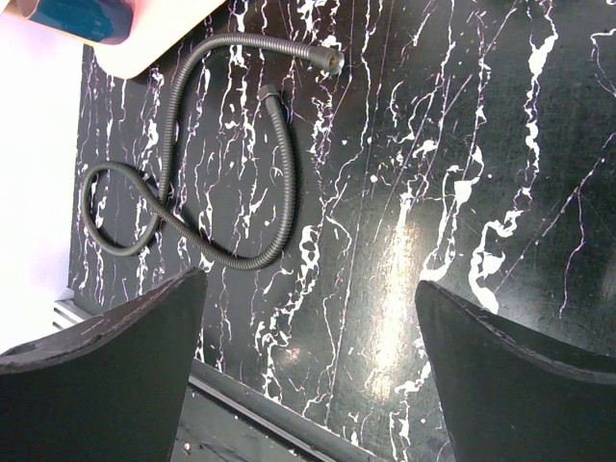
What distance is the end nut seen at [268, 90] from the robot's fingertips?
Looks like 30.1 centimetres.
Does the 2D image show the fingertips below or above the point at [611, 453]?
The fingertips appear above the point at [611, 453] in the 2D image.
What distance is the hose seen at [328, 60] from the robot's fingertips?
Looks like 27.7 centimetres.
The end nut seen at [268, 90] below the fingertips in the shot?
No.
